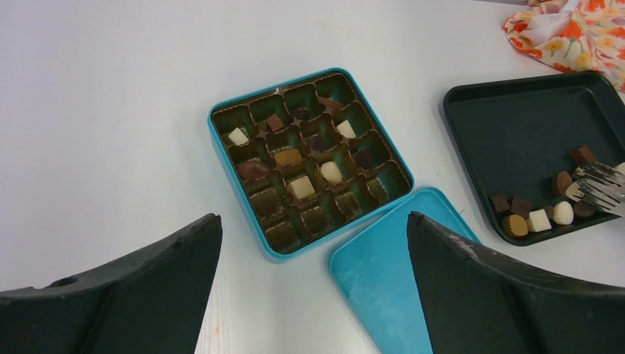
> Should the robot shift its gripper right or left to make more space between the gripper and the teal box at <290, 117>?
Right
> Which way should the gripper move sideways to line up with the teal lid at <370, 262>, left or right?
Right
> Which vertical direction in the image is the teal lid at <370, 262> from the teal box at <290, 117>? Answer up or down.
Down
